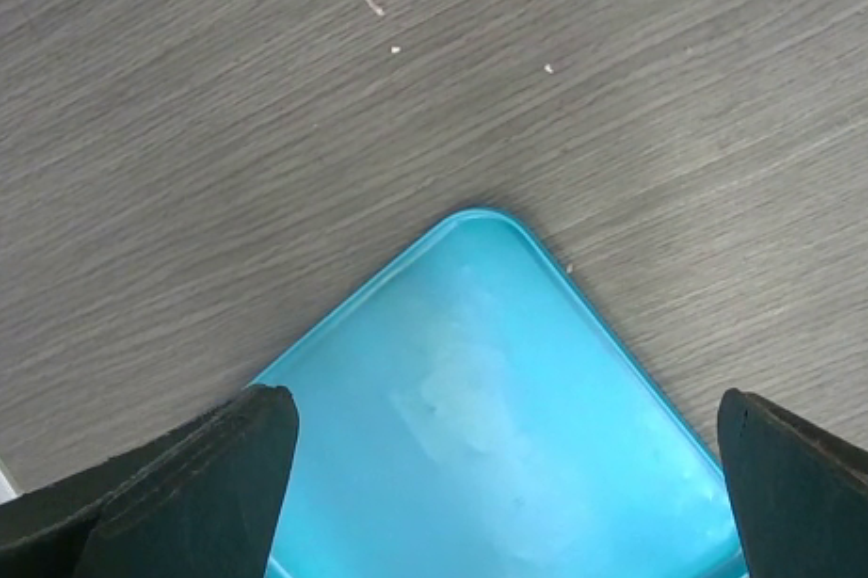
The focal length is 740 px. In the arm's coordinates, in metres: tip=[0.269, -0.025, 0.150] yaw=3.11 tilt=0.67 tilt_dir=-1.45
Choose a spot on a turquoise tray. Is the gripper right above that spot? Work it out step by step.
Turquoise tray: at (505, 507)
Going straight down, the gripper lands at: (550, 283)
Gap right in the image: about -0.018 m
Gap up in the image: about -0.096 m
Image right, in the arm's axes = (cos(yaw), sin(yaw)) = (cos(3.11), sin(3.11)) = (-1.000, 0.032)
Image up, in the arm's axes = (-sin(yaw), cos(yaw)) = (-0.032, -1.000)
Move = gap right * image right + gap up * image up = -0.018 * (-1.000, 0.032) + (-0.096) * (-0.032, -1.000) = (0.021, 0.095) m
New position = tip + move = (0.269, -0.025) + (0.021, 0.095) = (0.290, 0.070) m
Length of the move = sqrt(0.021^2 + 0.095^2) = 0.097 m
Lined up (within 0.02 m)? 0.097 >= 0.02, so no
